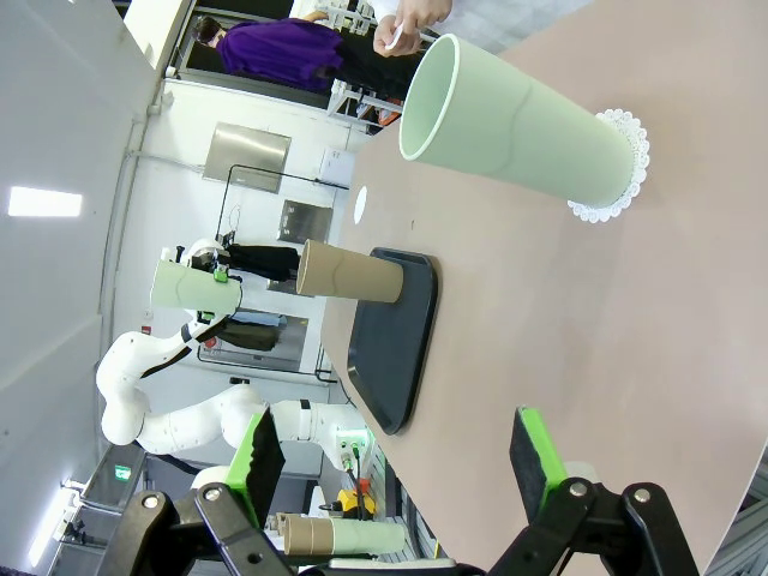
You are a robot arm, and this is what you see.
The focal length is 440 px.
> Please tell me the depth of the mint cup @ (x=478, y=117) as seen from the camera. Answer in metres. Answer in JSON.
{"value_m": 0.226}
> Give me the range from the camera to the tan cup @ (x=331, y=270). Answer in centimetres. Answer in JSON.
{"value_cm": 63.9}
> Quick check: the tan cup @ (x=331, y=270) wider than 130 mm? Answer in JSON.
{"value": false}
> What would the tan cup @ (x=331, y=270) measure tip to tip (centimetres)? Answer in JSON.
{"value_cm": 16.4}
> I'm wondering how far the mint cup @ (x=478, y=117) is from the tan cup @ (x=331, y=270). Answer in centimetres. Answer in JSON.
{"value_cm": 43.8}
